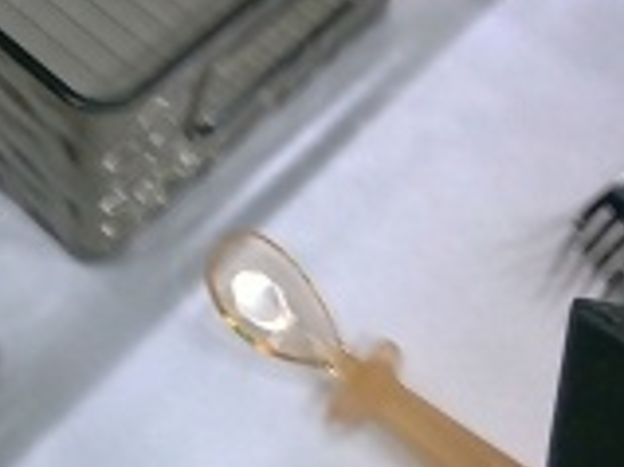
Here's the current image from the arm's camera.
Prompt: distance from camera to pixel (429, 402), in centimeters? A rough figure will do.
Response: roughly 24 centimeters

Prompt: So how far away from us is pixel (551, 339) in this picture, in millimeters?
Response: roughly 264 millimeters

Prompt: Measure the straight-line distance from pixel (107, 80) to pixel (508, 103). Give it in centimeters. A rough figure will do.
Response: roughly 13 centimeters

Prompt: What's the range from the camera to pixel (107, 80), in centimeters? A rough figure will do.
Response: roughly 27 centimeters

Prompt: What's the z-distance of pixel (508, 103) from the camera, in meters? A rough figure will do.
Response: roughly 0.30 meters

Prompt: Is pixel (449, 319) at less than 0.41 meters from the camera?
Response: yep

